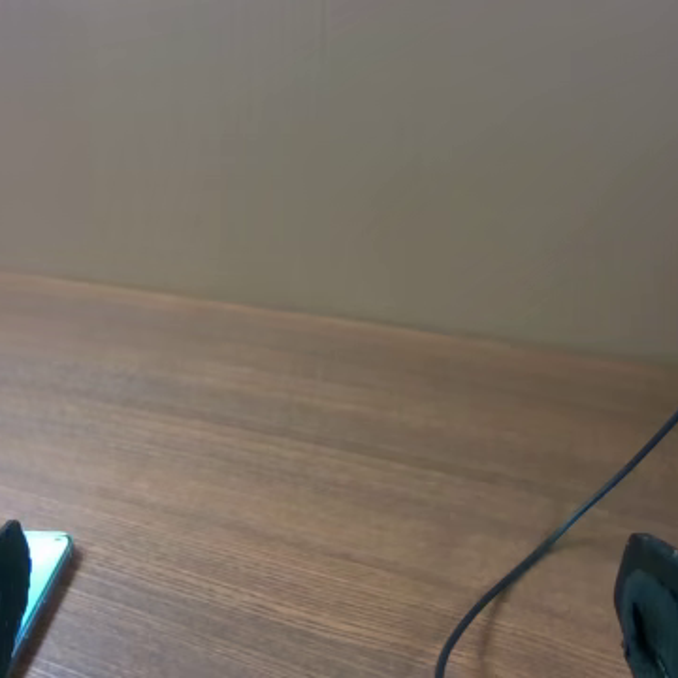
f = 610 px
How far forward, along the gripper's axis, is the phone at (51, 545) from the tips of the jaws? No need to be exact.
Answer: 18 cm
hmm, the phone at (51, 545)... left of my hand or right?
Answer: Left
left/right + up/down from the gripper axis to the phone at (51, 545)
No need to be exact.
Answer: 15 cm left; 17 cm down
